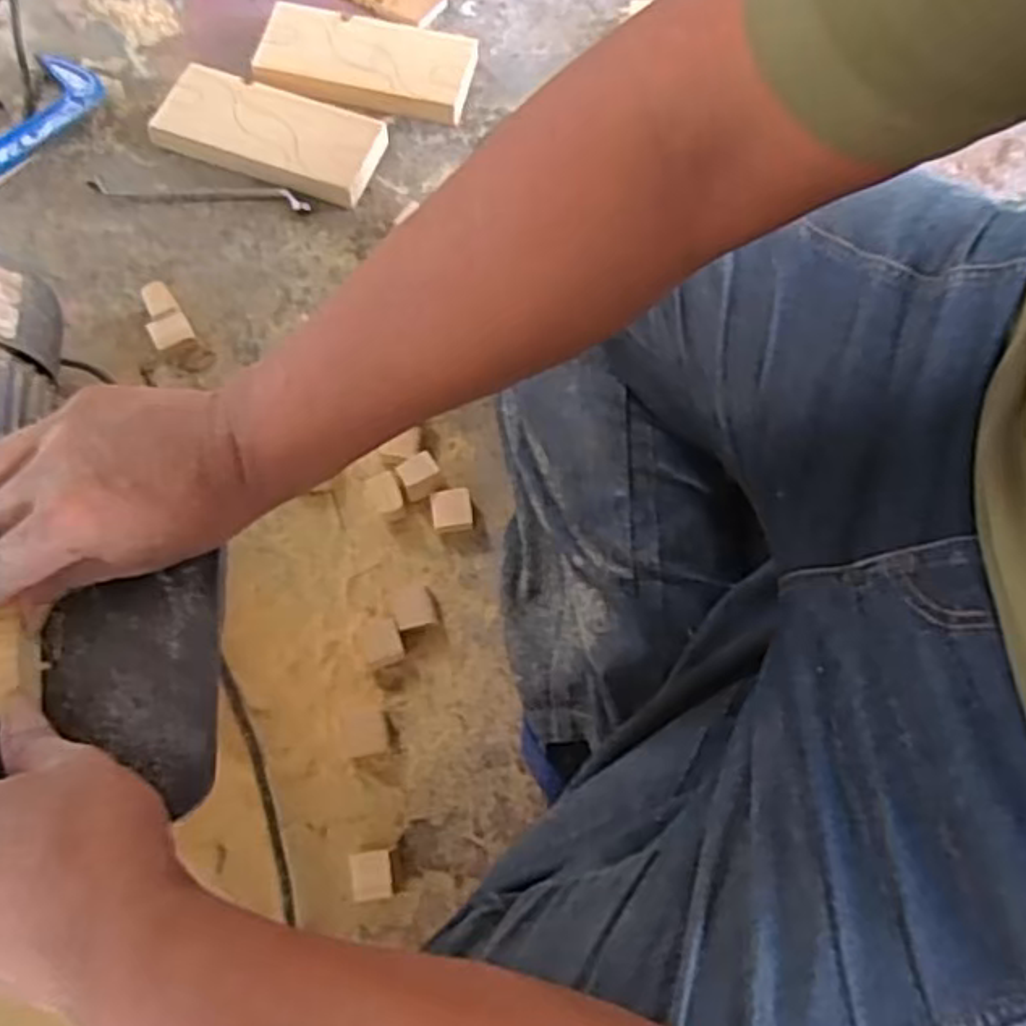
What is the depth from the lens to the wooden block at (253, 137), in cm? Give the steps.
Edge pixels: (161, 100), (377, 168)
Actual size across the line of sight ≈ 18.5 cm
Apparent size = sqrt((377 - 161)^2 + (168 - 100)^2) = 226 px
Focal length ≈ 930 px
Depth = focal length * actual size / apparent size = 930 * 18.5 / 226 = 76.1 cm
